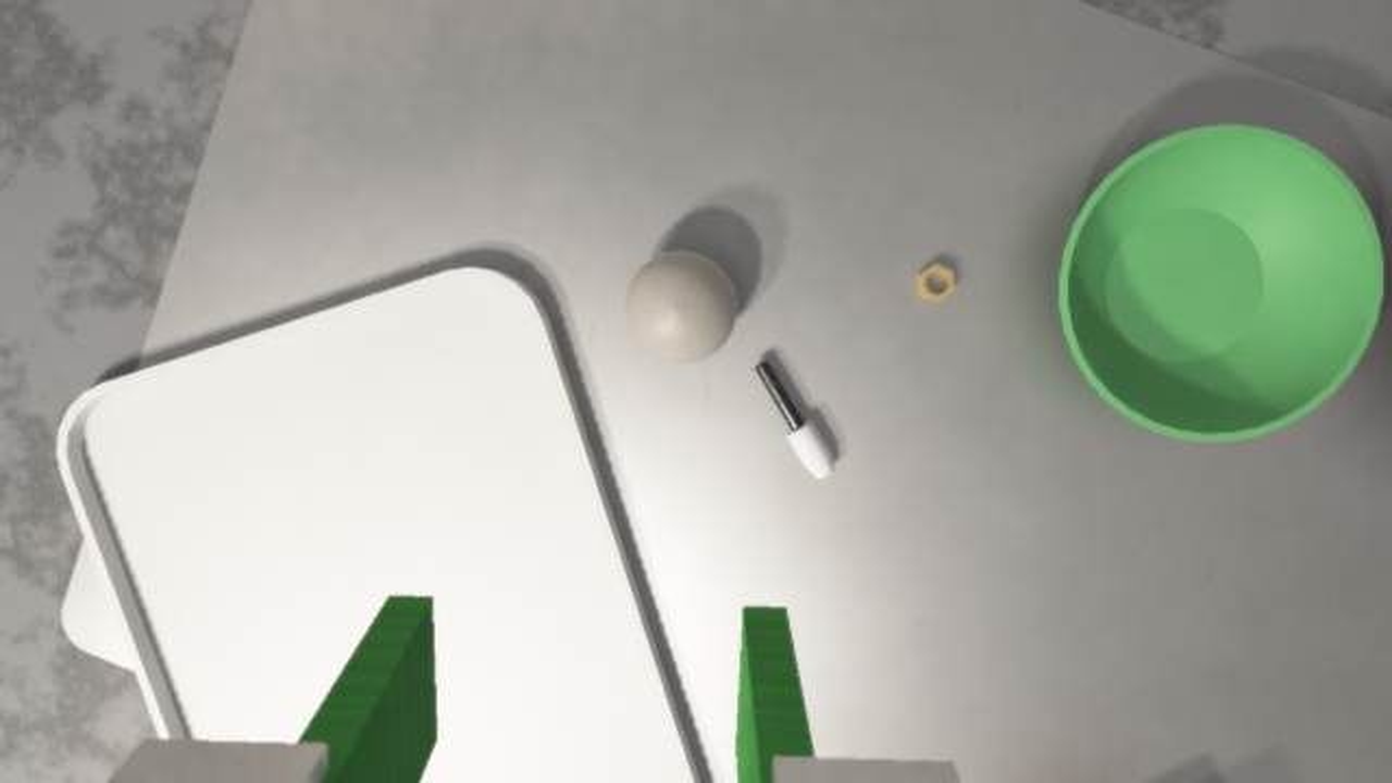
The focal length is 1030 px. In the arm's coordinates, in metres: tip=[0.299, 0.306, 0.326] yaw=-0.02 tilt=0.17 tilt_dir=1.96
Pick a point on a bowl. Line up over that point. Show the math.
Bowl: pixel (1221, 283)
Spot straight below the gripper: (707, 394)
Error right in the picture ≈ 0.197 m
Error up in the picture ≈ 0.051 m
Picture right, in the arm's axes = (cos(yaw), sin(yaw)) = (cos(-0.02), sin(-0.02)) = (1.000, -0.020)
Picture up, in the arm's axes = (-sin(yaw), cos(yaw)) = (0.020, 1.000)
Move = error right × picture right + error up × picture up = 0.197 × (1.000, -0.020) + 0.051 × (0.020, 1.000) = (0.198, 0.047) m
Goal = tip + move = (0.299, 0.306) + (0.198, 0.047) = (0.497, 0.353) m
Distance to move = √(0.198² + 0.047²) = 0.204 m
Lined up to begin with (within 0.02 m)? 0.204 ≥ 0.02, so no
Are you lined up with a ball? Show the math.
Ball: pixel (681, 307)
Spot straight below the gripper: (707, 394)
Error right in the picture ≈ -0.008 m
Error up in the picture ≈ 0.036 m
Picture right, in the arm's axes = (cos(yaw), sin(yaw)) = (cos(-0.02), sin(-0.02)) = (1.000, -0.020)
Picture up, in the arm's axes = (-sin(yaw), cos(yaw)) = (0.020, 1.000)
Move = error right × picture right + error up × picture up = -0.008 × (1.000, -0.020) + 0.036 × (0.020, 1.000) = (-0.007, 0.036) m
Goal = tip + move = (0.299, 0.306) + (-0.007, 0.036) = (0.292, 0.342) m
Distance to move = √((-0.007)² + 0.036²) = 0.037 m
Lined up (within 0.02 m)? 0.037 ≥ 0.02, so no
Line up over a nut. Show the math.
Nut: pixel (923, 283)
Spot straight below the gripper: (707, 394)
Error right in the picture ≈ 0.083 m
Error up in the picture ≈ 0.048 m
Picture right, in the arm's axes = (cos(yaw), sin(yaw)) = (cos(-0.02), sin(-0.02)) = (1.000, -0.020)
Picture up, in the arm's axes = (-sin(yaw), cos(yaw)) = (0.020, 1.000)
Move = error right × picture right + error up × picture up = 0.083 × (1.000, -0.020) + 0.048 × (0.020, 1.000) = (0.084, 0.046) m
Goal = tip + move = (0.299, 0.306) + (0.084, 0.046) = (0.383, 0.352) m
Distance to move = √(0.084² + 0.046²) = 0.096 m
Lined up to begin with (within 0.02 m)? 0.096 ≥ 0.02, so no
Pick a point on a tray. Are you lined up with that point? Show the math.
Tray: pixel (366, 499)
Spot straight below the gripper: (707, 394)
Error right in the picture ≈ -0.139 m
Error up in the picture ≈ -0.049 m
Picture right, in the arm's axes = (cos(yaw), sin(yaw)) = (cos(-0.02), sin(-0.02)) = (1.000, -0.020)
Picture up, in the arm's axes = (-sin(yaw), cos(yaw)) = (0.020, 1.000)
Move = error right × picture right + error up × picture up = -0.139 × (1.000, -0.020) + (-0.049) × (0.020, 1.000) = (-0.140, -0.046) m
Goal = tip + move = (0.299, 0.306) + (-0.140, -0.046) = (0.159, 0.260) m
Distance to move = √((-0.140)² + (-0.046)²) = 0.147 m
Lined up (within 0.02 m)? 0.147 ≥ 0.02, so no
